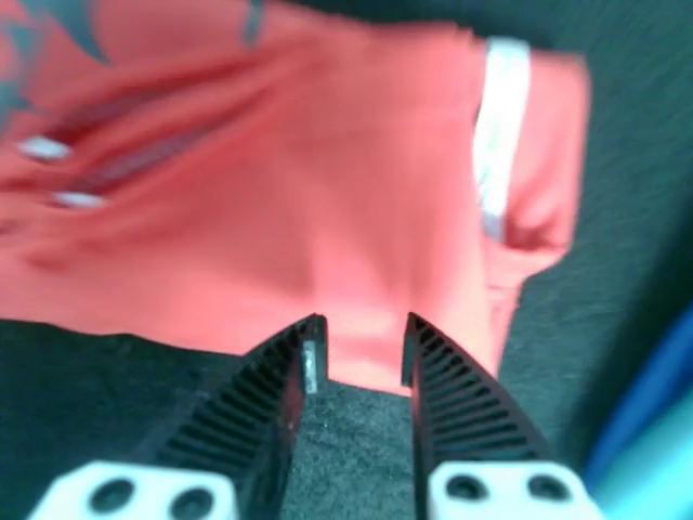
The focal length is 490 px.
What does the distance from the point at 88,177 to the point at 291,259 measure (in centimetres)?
6.5

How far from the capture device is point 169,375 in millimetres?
166

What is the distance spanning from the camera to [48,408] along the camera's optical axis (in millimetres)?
166

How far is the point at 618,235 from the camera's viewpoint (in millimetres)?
167

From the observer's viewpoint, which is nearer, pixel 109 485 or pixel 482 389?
pixel 109 485

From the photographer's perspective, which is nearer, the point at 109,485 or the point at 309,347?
the point at 109,485

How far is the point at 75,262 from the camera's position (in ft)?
0.480

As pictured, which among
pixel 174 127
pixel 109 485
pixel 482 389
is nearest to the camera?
pixel 109 485

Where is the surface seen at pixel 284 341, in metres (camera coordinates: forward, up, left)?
(0.116, -0.019, 0.018)

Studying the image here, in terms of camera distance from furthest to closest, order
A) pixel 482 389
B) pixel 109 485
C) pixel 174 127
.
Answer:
1. pixel 174 127
2. pixel 482 389
3. pixel 109 485

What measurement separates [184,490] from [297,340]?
49mm

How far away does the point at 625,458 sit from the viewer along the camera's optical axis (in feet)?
0.536

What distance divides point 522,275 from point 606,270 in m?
0.032

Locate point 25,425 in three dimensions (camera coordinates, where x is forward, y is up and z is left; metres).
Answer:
(0.167, -0.056, 0.115)

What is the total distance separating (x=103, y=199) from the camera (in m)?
0.147

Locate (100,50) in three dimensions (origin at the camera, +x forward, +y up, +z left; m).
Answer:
(0.140, 0.060, 0.075)

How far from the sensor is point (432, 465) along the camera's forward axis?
0.267ft

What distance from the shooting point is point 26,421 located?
16.7 centimetres

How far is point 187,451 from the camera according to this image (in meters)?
0.084

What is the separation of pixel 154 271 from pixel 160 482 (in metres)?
0.086

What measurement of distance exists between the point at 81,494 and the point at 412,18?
0.468 ft

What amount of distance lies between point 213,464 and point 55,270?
0.097 meters
